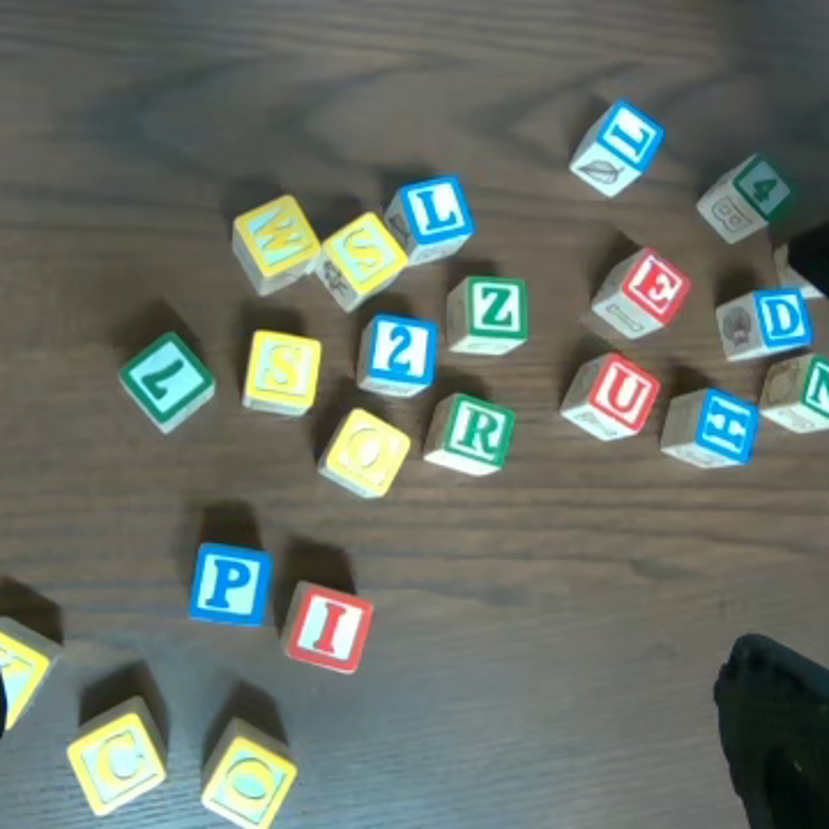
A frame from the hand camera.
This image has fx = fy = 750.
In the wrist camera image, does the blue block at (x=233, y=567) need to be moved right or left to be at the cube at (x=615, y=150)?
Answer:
right
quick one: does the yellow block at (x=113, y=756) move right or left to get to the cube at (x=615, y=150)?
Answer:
right
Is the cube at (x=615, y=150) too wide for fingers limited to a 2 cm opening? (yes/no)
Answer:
yes
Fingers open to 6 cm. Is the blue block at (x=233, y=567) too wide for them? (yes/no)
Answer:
no
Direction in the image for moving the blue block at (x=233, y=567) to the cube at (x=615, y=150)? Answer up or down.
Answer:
up
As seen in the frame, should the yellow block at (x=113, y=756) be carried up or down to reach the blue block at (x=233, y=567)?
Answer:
up
